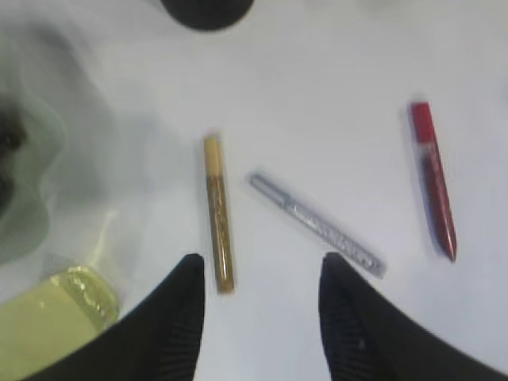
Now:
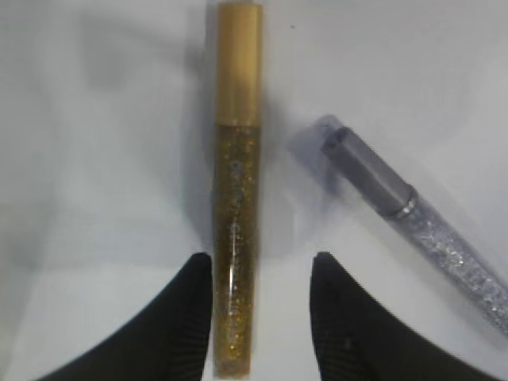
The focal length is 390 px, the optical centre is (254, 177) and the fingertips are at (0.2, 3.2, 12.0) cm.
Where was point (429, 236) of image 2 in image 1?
[295, 210]
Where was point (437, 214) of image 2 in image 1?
[298, 203]
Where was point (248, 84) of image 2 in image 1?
[215, 166]
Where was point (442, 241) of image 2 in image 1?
[303, 213]
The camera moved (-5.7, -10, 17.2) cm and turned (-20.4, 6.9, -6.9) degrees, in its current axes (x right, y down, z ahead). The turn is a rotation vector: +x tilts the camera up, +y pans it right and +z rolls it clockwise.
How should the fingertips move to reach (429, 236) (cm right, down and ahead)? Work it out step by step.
Match in image 1: (295, 210)
Lens distortion: small
Corrected for the turn = (295, 210) rotated by (20.4, -6.9, 6.9) degrees = (252, 71)
Parallax in x = 252 − 429 = -177 px
Pixels from centre = 252 − 254 = -2 px
Depth = (focal length × move right − pixels from centre × move ahead) / parallax = (390 × (-5.7) − (-2) × 17.2) / (-177) = (-2223 − (-34.4)) / (-177) = -2188.6 / (-177) = 12.4 cm
Right of the camera = (x − centre x) × depth / focal length = (429 − 254) × 12.4 / 390 = 5.6 cm
Down from the camera = (y − centre y) × depth / focal length = (236 − 177) × 12.4 / 390 = 1.9 cm
Offset = (right, down, depth) − fingertips = (5.6, 1.9, 12.4) − (0.2, 3.2, 12.0) = (5.4, -1.3, 0.4) cm
Would closing now pinch that exact spot? no
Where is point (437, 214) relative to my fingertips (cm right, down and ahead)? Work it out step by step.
Match in image 1: (298, 203)
Lens distortion: small
Corrected for the turn = (298, 203) rotated by (20.4, -6.9, 6.9) degrees = (256, 64)
Parallax in x = 256 − 437 = -181 px
Pixels from centre = 256 − 254 = 2 px
Depth = (focal length × move right − pixels from centre × move ahead) / parallax = (390 × (-5.7) − 2 × 17.2) / (-181) = (-2223 − 34.4) / (-181) = -2257.4 / (-181) = 12.5 cm
Right of the camera = (x − centre x) × depth / focal length = (437 − 254) × 12.5 / 390 = 5.9 cm
Down from the camera = (y − centre y) × depth / focal length = (214 − 177) × 12.5 / 390 = 1.2 cm
Offset = (right, down, depth) − fingertips = (5.9, 1.2, 12.5) − (0.2, 3.2, 12.0) = (5.7, -2.0, 0.5) cm
Would closing now pinch that exact spot? no
